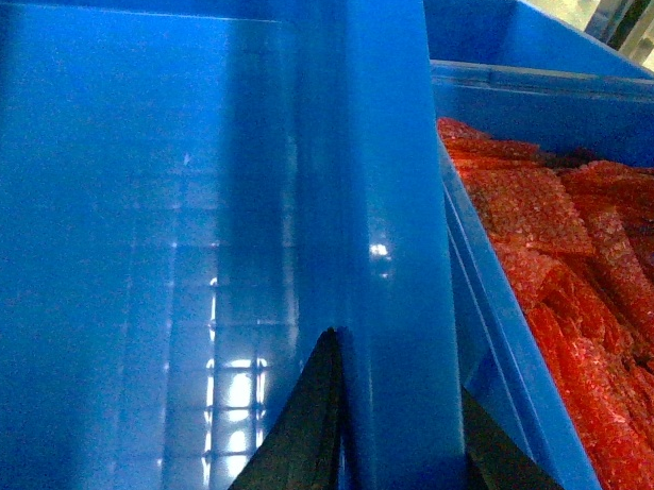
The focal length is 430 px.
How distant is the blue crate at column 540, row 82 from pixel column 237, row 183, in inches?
17.1

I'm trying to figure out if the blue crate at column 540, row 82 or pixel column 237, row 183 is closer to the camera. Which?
pixel column 237, row 183

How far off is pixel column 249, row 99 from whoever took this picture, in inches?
10.1

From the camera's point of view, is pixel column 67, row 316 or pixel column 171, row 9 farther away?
pixel column 171, row 9

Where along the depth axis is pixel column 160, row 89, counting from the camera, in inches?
10.0

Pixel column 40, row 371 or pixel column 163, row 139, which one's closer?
pixel column 40, row 371

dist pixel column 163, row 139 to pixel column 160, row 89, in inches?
1.3

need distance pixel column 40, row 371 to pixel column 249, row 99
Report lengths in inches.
7.1

